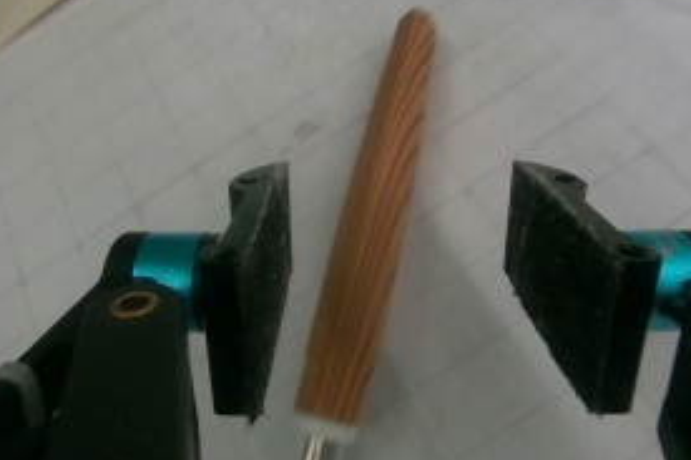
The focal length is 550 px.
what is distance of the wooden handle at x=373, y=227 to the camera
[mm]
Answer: about 143 millimetres
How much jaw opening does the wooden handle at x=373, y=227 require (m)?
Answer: about 0.017 metres
